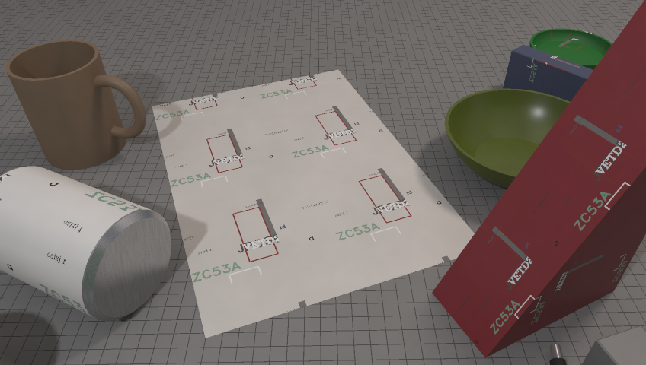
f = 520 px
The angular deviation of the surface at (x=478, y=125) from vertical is 45°.
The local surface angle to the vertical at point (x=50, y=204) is 83°.
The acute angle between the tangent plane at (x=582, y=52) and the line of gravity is 90°.
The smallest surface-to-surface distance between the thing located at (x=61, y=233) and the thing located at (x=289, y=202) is 1.8 cm.
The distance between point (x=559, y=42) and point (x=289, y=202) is 42.0 cm.
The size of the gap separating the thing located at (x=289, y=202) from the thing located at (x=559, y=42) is 21.4 cm.
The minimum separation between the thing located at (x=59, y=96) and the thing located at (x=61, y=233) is 6.8 cm.
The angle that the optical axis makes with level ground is 40°.
